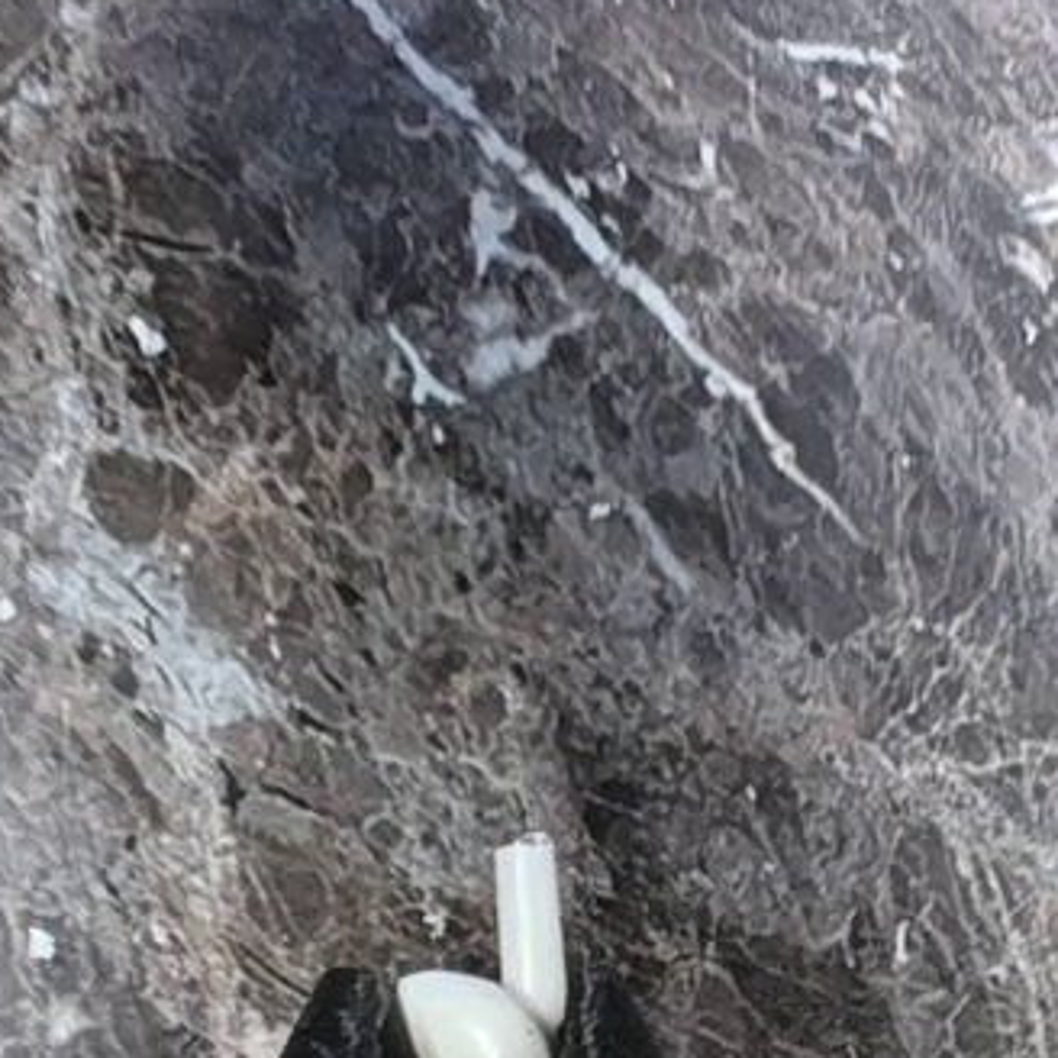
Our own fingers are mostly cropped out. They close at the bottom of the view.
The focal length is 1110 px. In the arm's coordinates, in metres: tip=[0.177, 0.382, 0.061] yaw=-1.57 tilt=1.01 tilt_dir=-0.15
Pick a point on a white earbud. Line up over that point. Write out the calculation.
White earbud: pixel (469, 1049)
Where the gripper would land: (387, 1027)
Gap right in the image ≈ -0.004 m
Gap up in the image ≈ -0.003 m
Image right, in the arm's axes = (cos(yaw), sin(yaw)) = (cos(-1.57), sin(-1.57)) = (0.001, -1.000)
Image up, in the arm's axes = (-sin(yaw), cos(yaw)) = (1.000, 0.001)
Move = gap right × image right + gap up × image up = -0.004 × (0.001, -1.000) + (-0.003) × (1.000, 0.001) = (-0.003, 0.004) m
Goal = tip + move = (0.177, 0.382) + (-0.003, 0.004) = (0.174, 0.386) m
Length of the move = √((-0.003)² + 0.004²) = 0.005 m
Lined up already (within 0.02 m)? 0.005 < 0.02, so yes
